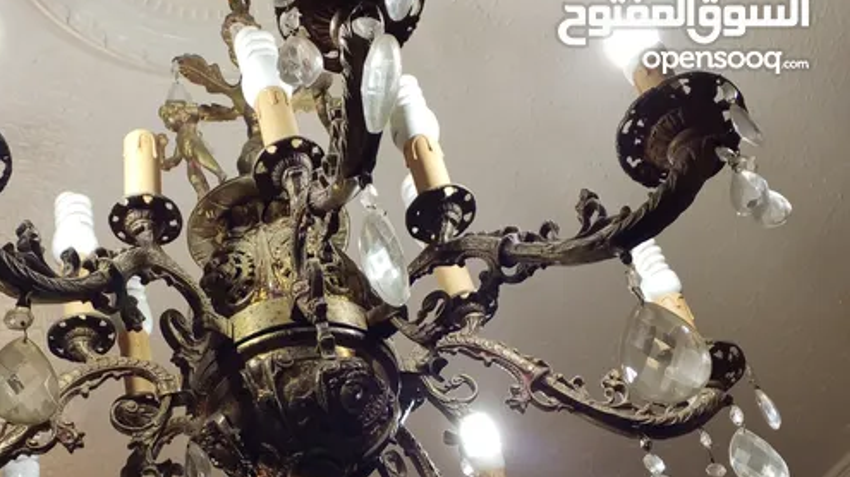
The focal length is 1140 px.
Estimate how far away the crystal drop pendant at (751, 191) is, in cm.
77.4
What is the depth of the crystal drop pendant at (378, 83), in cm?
62.1
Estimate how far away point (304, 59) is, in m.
0.651
